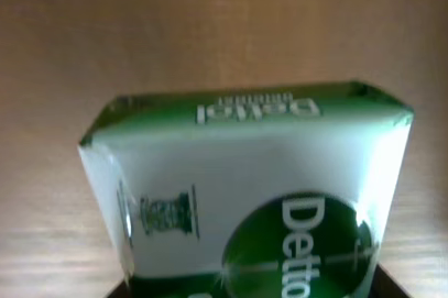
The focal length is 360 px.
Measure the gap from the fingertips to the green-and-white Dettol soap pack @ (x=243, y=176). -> About 47mm straight-line.
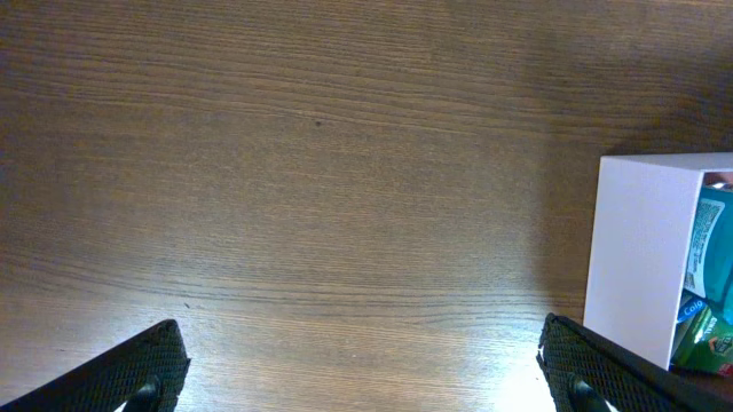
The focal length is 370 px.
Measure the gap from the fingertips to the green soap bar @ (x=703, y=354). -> About 353mm straight-line.
